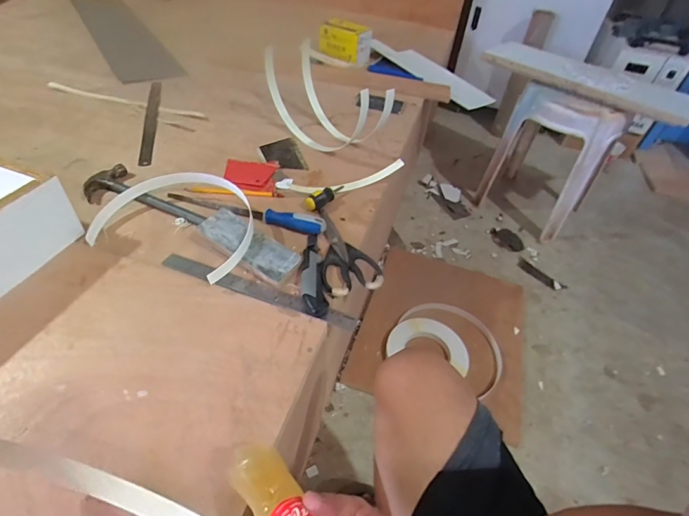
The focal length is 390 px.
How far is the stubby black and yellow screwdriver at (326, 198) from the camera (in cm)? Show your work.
Opposite edges: (306, 206), (343, 185)
Actual size across the line of sight ≈ 8.4 cm
Apparent size = √((343 − 306)² + (206 − 185)²) = 43 px
Depth = focal length × actual size ÷ apparent size = 390 × 8.4 ÷ 43 = 76.2 cm
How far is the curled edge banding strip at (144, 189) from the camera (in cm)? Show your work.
Opposite edges: (102, 207), (246, 253)
Actual size across the line of sight ≈ 26.1 cm
Apparent size = √((246 − 102)² + (253 − 207)²) = 151 px
Depth = focal length × actual size ÷ apparent size = 390 × 26.1 ÷ 151 = 67.4 cm
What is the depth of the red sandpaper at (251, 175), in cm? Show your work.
Opposite edges: (224, 173), (273, 177)
Actual size across the line of sight ≈ 10.2 cm
Apparent size = √((273 − 224)² + (177 − 173)²) = 49 px
Depth = focal length × actual size ÷ apparent size = 390 × 10.2 ÷ 49 = 81.2 cm
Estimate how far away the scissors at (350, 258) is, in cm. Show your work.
Opposite edges: (318, 211), (383, 277)
Actual size across the line of sight ≈ 16.4 cm
Apparent size = √((383 − 318)² + (277 − 211)²) = 93 px
Depth = focal length × actual size ÷ apparent size = 390 × 16.4 ÷ 93 = 68.8 cm
